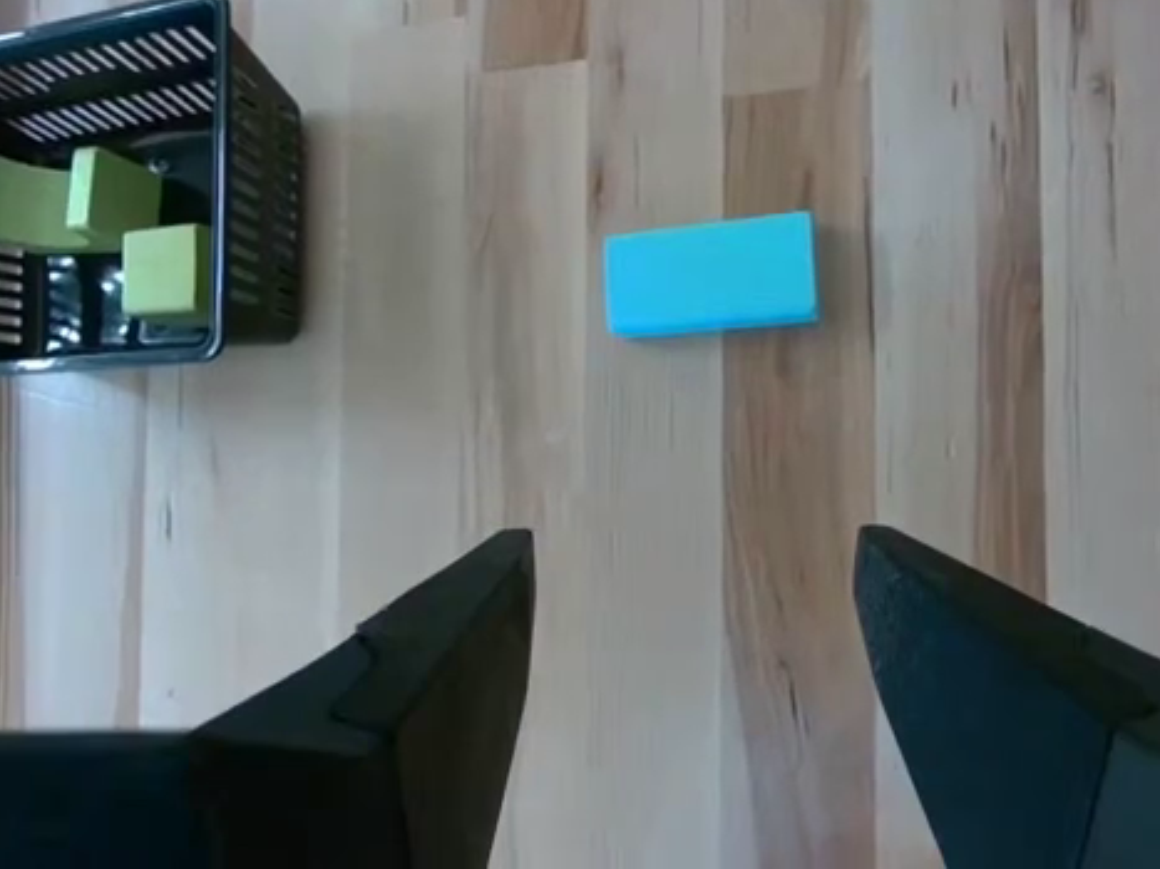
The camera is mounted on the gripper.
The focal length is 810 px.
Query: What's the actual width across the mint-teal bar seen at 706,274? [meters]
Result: Around 0.031 m, I'd say.
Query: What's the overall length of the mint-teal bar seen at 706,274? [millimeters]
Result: Around 61 mm long.
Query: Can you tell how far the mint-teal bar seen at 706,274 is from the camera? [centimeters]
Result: Approximately 23.0 cm.
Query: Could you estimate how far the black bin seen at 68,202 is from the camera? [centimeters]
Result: About 30.0 cm.
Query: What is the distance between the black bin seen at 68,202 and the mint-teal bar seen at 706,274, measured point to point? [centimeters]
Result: approx 24.7 cm
